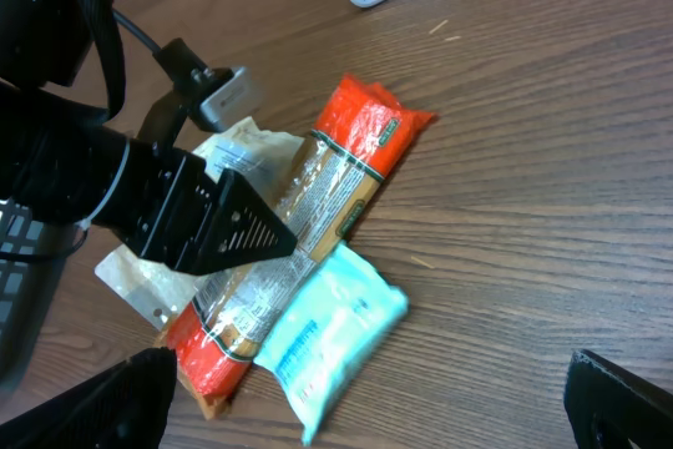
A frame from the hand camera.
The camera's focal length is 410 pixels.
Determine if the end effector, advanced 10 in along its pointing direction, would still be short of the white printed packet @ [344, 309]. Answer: no
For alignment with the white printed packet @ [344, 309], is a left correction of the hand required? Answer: yes
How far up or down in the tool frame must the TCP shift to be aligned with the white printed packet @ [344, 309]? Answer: down: 4.1 in
